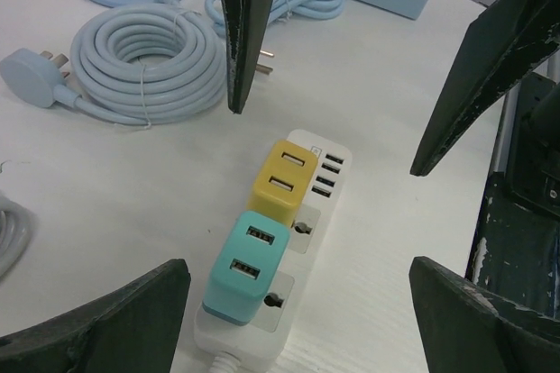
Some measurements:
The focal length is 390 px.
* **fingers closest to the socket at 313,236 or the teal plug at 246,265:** The teal plug
